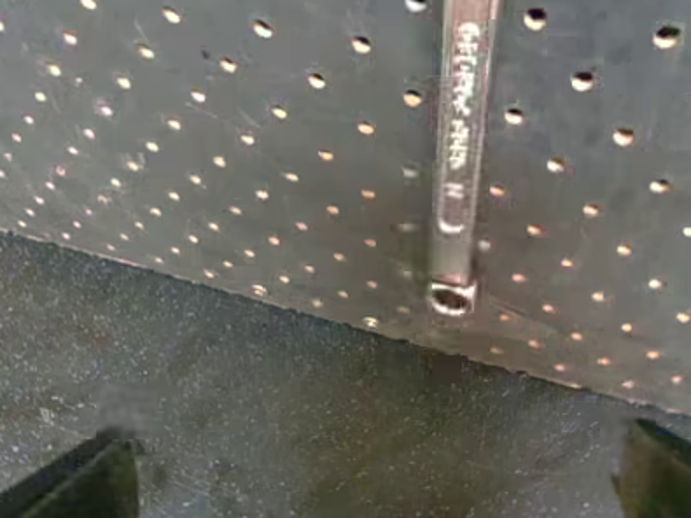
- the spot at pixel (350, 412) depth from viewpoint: 24.0 cm.
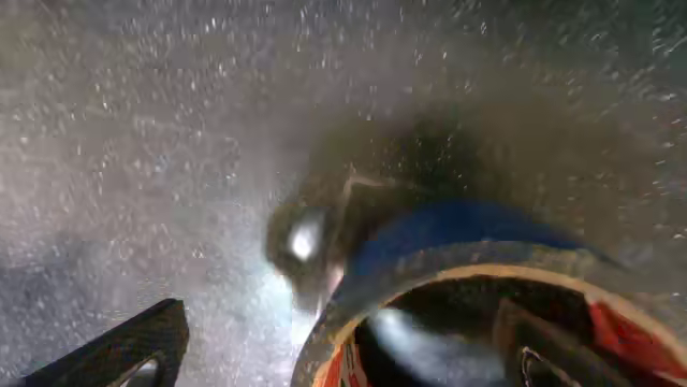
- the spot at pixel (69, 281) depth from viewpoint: 16.6 cm.
